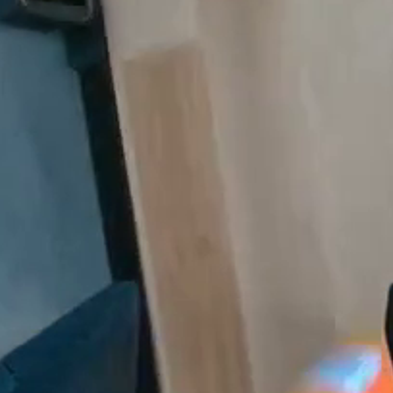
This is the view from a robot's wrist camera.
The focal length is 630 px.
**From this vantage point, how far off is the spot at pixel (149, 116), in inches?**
12in

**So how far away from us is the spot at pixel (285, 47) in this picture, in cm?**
26cm

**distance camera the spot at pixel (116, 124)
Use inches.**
12in

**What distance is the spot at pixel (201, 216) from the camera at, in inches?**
11in

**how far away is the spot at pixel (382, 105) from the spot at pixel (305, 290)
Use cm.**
8cm

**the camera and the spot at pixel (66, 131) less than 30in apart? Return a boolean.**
true

